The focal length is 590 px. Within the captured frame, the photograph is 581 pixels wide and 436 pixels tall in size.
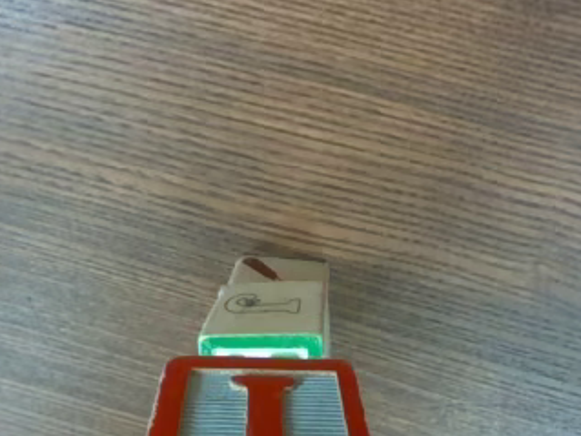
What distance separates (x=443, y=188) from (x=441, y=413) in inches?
3.21

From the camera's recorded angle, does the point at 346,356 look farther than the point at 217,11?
Yes

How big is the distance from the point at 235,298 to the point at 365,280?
5.4cm

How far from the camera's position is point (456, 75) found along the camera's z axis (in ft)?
0.562

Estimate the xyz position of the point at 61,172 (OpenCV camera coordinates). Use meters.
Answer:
(-0.075, -0.015, 0.190)

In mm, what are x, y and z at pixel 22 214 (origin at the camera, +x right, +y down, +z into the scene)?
(-91, -1, 196)

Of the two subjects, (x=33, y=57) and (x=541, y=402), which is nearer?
(x=33, y=57)

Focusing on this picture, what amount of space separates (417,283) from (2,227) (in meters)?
0.141

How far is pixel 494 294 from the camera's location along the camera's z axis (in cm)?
19.1

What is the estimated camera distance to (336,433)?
0.262ft

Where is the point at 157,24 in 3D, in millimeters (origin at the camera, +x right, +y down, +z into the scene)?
(-39, -56, 173)

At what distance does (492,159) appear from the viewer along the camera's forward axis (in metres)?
0.178

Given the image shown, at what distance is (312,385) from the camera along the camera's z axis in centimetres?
8.7

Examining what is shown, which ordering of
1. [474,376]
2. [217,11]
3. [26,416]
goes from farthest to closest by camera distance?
[26,416]
[474,376]
[217,11]

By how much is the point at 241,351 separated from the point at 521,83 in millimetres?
108

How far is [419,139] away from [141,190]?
88mm

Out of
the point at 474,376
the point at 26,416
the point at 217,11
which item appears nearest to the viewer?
the point at 217,11

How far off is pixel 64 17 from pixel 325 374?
5.47 inches

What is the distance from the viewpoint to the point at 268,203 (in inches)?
7.38

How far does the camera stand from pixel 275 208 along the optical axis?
18.8 cm

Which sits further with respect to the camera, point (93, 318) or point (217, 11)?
point (93, 318)

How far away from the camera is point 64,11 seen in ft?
0.572

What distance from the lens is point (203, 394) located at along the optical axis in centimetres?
8.5
